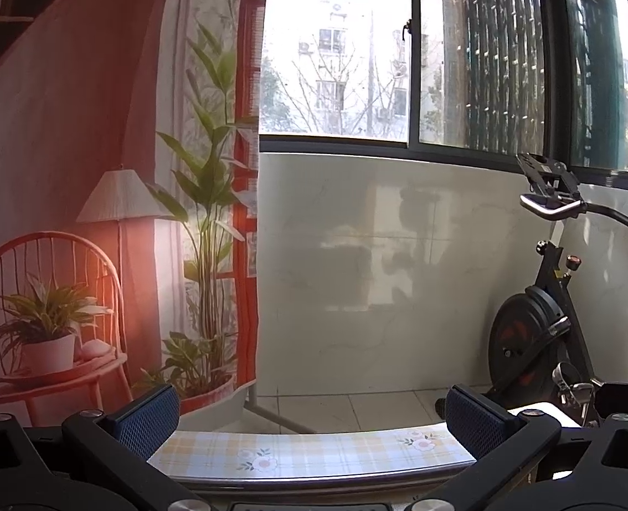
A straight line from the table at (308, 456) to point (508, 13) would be 2.09m long.
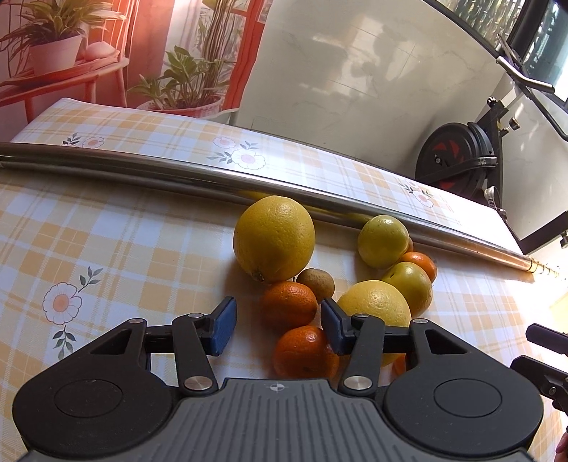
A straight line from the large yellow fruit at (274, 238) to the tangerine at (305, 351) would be 0.07m long.
